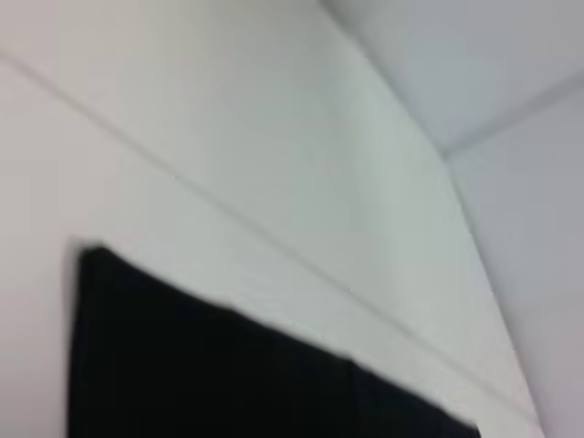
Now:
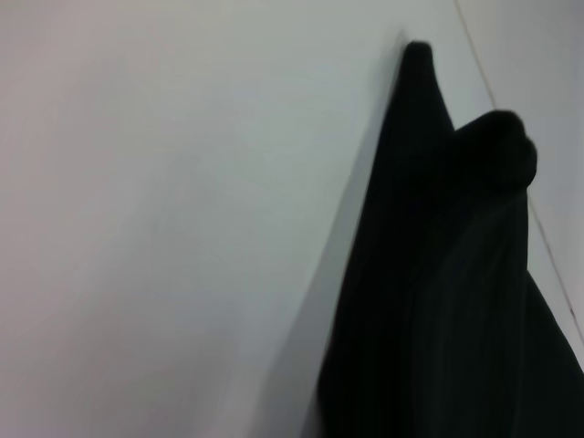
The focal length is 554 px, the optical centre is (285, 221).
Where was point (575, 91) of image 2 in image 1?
[335, 109]
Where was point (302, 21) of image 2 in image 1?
out of view
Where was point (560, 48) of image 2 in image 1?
[302, 83]
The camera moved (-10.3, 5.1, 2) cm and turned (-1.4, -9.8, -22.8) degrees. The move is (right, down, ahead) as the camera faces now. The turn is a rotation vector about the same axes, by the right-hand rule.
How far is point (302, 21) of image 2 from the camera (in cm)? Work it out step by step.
In image 1: out of view, so can't triangulate
Estimated depth ≈ 20.6 cm
